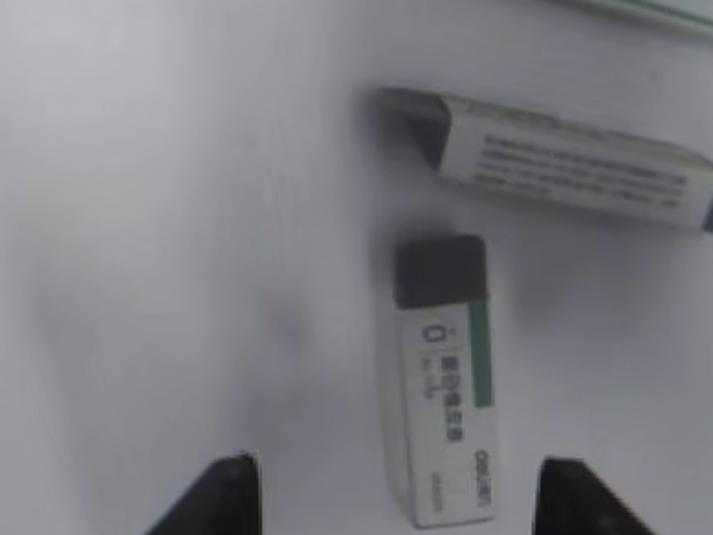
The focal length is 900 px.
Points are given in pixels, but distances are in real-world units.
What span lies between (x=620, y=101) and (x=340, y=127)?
47 millimetres

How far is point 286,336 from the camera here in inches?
6.33

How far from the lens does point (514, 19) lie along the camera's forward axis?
14.3 centimetres

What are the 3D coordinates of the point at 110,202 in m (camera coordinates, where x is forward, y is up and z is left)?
(0.148, 0.011, 0.040)

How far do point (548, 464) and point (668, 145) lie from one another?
0.210 feet

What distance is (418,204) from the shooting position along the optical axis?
0.504ft

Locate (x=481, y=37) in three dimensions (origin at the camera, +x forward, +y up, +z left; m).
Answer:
(0.144, 0.036, -0.020)

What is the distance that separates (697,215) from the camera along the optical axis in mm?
143

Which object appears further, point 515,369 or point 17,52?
point 515,369

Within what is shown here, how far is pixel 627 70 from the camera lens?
0.148m

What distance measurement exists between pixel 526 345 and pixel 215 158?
66 mm

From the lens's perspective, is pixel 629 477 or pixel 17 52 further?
pixel 629 477

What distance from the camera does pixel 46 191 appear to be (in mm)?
146

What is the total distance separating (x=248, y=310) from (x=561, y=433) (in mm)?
66

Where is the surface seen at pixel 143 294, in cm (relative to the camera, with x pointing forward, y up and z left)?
(15.5, -0.5, 3.6)

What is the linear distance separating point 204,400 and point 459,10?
0.081 metres

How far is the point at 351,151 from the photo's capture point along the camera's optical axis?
0.149 metres

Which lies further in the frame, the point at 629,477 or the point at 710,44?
the point at 629,477

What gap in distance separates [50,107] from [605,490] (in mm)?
98

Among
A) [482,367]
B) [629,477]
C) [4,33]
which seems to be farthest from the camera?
[629,477]

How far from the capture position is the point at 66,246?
15.0cm

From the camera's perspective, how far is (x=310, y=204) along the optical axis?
0.497 ft

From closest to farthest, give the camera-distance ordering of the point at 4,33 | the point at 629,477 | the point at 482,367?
the point at 4,33 → the point at 482,367 → the point at 629,477
